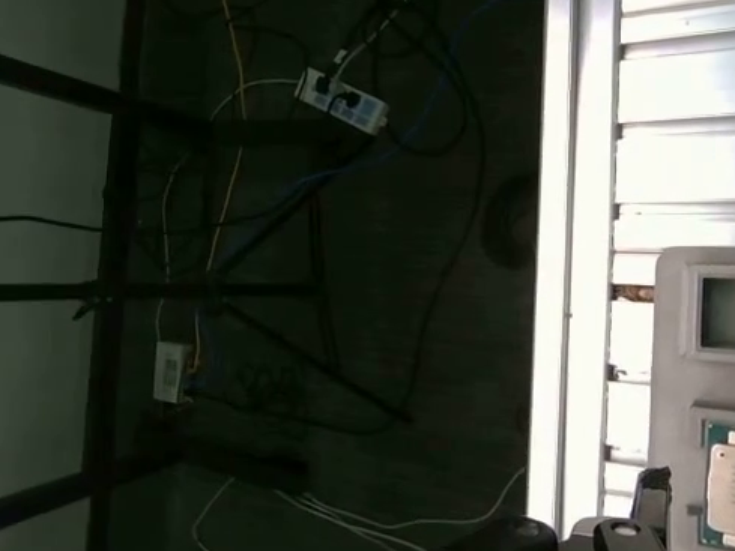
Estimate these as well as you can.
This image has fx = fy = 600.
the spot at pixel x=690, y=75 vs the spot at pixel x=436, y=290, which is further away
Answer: Looks like the spot at pixel x=436, y=290.
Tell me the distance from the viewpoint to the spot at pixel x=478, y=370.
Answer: Maybe 1092 mm.
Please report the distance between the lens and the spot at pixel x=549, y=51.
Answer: Looks like 288 mm.
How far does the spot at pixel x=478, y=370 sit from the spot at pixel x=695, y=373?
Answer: Looks like 853 mm.
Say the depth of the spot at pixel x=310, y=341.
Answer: The spot at pixel x=310, y=341 sits about 1292 mm away.
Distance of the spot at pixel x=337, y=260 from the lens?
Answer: Its depth is about 1262 mm.
